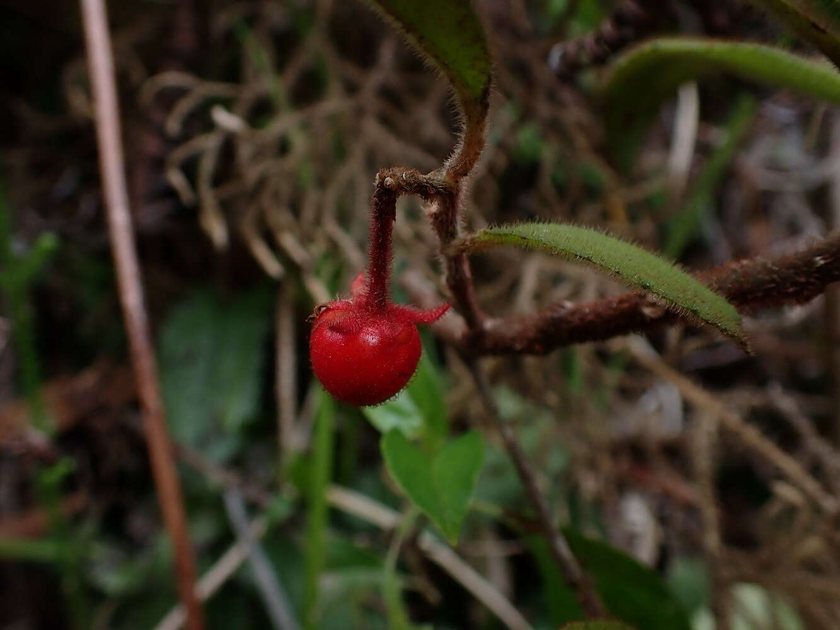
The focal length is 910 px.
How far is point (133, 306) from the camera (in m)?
0.116
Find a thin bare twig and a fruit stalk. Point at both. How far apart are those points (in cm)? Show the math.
Thin bare twig: pixel (541, 505), depth ≈ 9.0 cm
Fruit stalk: pixel (380, 248), depth ≈ 6.7 cm
Gap across the image ≈ 2.8 cm
Depth gap = 9.0 - 6.7 = 2.3 cm
Total distance = sqrt(gap across the image^2 + depth gap^2) = sqrt(2.8^2 + 2.3^2) = 3.6 cm
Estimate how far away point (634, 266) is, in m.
0.061
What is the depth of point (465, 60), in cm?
6.1
